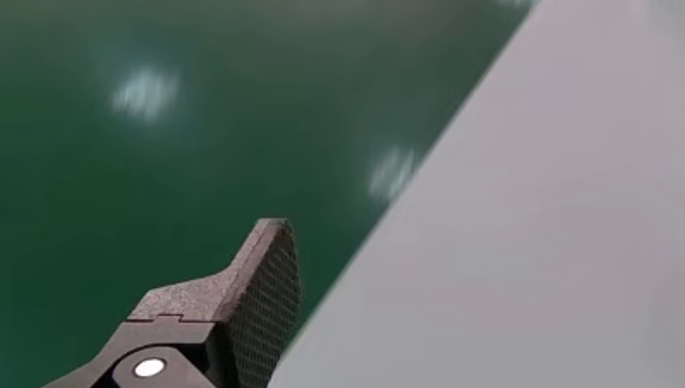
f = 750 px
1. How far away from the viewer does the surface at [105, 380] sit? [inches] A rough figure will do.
5
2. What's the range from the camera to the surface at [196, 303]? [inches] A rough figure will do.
5
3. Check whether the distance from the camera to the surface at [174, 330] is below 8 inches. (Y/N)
Y.
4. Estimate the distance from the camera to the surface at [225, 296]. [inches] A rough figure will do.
5
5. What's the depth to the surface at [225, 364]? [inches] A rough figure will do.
5
